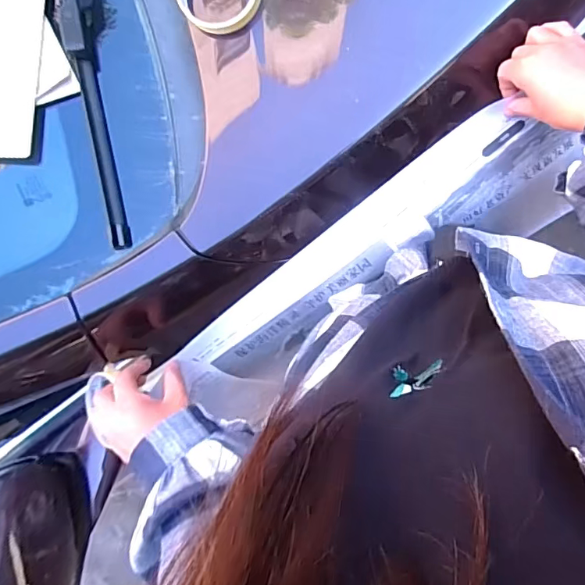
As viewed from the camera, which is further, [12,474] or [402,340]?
[12,474]

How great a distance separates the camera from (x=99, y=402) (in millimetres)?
550

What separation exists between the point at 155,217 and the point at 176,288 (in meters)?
0.110

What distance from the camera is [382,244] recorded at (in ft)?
1.736

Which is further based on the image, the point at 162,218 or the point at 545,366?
the point at 162,218

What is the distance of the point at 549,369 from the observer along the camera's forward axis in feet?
0.655

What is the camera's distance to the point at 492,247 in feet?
1.143

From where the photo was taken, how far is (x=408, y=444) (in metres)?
0.211

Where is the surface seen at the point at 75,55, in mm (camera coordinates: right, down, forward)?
(-224, -254, 523)

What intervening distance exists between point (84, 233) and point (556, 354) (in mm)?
482

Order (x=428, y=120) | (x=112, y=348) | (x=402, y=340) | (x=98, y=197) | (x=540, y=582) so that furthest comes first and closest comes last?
(x=112, y=348) > (x=98, y=197) > (x=428, y=120) > (x=402, y=340) > (x=540, y=582)

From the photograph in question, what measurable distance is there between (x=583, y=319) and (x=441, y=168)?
0.309m

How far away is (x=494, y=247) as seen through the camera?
1.137ft

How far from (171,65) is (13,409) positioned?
42.4cm

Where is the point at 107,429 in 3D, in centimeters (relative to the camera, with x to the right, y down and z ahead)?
(-17.6, 13.0, 53.4)

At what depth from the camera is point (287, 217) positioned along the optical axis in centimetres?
61.1

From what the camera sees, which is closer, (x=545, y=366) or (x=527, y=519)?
(x=527, y=519)

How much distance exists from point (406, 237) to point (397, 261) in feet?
0.158

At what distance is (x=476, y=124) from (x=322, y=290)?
25.7 cm

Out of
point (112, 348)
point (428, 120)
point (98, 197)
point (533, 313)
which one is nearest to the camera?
point (533, 313)

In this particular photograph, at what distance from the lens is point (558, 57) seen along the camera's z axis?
37.9 centimetres

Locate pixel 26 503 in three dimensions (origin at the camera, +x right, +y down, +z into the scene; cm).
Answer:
(-28.7, 22.9, 63.2)

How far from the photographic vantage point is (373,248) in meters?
0.534
